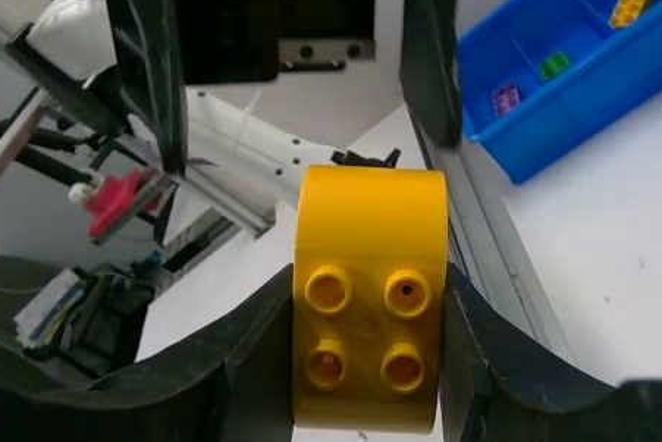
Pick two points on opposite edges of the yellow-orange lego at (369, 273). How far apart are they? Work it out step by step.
True size: about 5.7 cm
Endpoints: (360, 427), (376, 168)
Apparent size = sqrt((376 - 360)^2 + (427 - 168)^2) = 259 px
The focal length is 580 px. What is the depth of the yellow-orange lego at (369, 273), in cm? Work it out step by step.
Depth = focal length * true size / apparent size = 580 * 5.7 / 259 = 12.8 cm
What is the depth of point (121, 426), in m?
0.049
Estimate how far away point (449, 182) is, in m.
0.698
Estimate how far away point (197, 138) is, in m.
0.537
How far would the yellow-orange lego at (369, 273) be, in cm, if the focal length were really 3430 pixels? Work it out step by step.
Depth = focal length * true size / apparent size = 3430 * 5.7 / 259 = 75.5 cm
